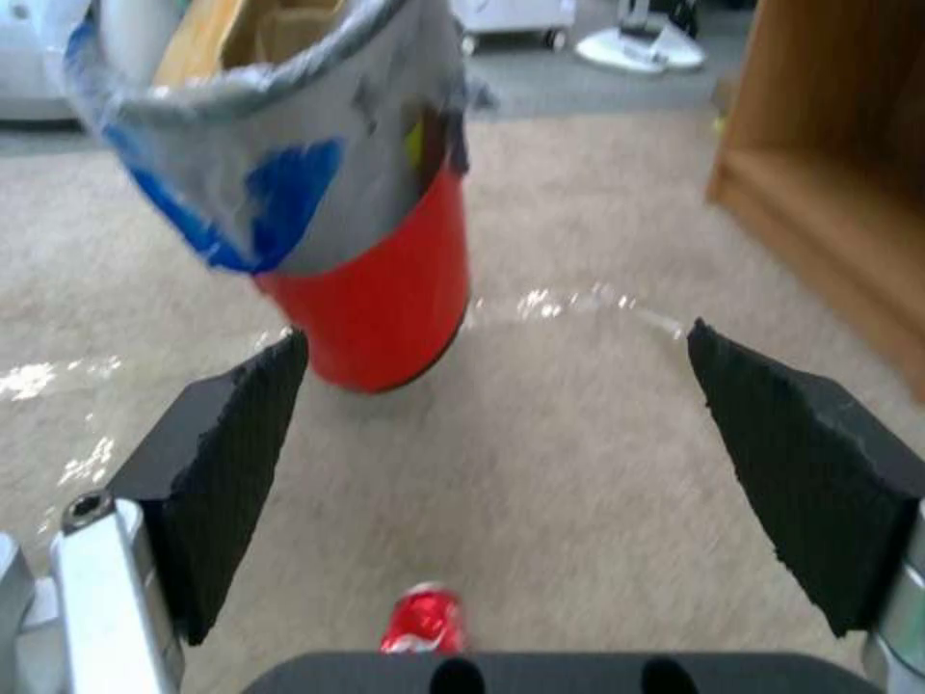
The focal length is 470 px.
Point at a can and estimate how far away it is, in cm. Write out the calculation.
Location: (424, 618)
Edges: (390, 617), (462, 619)
Size in pixels = sqrt((462 - 390)^2 + (619 - 617)^2) = 72 px
True size: about 5.1 cm
Distance from the camera = focal length * true size / size in pixels = 470 * 5.1 / 72 = 33.3 cm
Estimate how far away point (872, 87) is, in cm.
75.6
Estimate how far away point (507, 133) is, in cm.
98.1
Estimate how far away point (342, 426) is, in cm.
48.1
